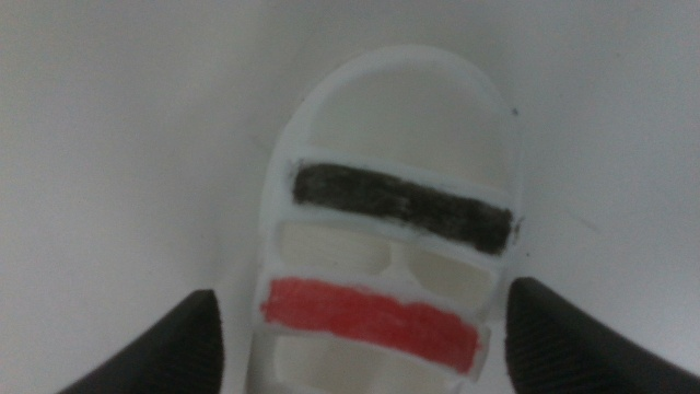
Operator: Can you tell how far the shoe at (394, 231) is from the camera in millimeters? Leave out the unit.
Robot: 92
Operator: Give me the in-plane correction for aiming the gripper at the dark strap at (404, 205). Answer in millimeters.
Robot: right: 6; up: 37
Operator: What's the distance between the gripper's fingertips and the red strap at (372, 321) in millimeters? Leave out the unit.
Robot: 34
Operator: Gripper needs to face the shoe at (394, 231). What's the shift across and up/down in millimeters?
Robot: right: 4; up: 33
